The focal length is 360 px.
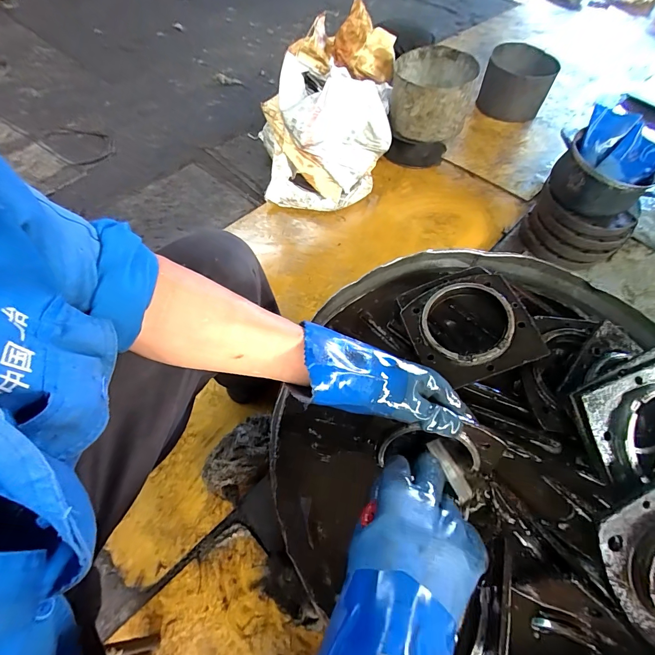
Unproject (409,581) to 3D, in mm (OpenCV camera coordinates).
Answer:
(57, 176, 246)

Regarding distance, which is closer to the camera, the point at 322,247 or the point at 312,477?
the point at 312,477

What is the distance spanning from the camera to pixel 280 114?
1.194 m

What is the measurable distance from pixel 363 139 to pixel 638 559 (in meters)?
1.278

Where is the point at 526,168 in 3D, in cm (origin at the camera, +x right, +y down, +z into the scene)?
(72.6, -58.1, 129.4)

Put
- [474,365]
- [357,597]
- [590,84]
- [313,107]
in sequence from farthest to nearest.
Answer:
[590,84], [313,107], [474,365], [357,597]

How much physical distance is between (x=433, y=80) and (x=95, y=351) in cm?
152.3

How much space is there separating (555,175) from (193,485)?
121.7 cm

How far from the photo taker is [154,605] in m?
0.679

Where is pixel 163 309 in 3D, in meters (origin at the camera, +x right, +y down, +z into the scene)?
(-0.154, -0.017, 0.331)

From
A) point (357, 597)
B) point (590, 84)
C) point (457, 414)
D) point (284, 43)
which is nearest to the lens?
point (357, 597)

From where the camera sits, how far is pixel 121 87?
1.622 metres

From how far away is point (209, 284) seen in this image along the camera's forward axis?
37.0 centimetres

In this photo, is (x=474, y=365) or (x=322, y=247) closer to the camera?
(x=474, y=365)

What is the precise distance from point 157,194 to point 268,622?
4.232 ft

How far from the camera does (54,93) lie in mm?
1558

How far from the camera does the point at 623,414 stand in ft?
1.254

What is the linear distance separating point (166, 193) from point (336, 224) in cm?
61.6

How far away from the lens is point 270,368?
0.382m

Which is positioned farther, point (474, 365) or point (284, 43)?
point (284, 43)

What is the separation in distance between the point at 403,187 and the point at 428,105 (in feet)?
0.856

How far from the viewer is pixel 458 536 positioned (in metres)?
0.278

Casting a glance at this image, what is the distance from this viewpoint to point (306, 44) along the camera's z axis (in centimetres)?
123.5
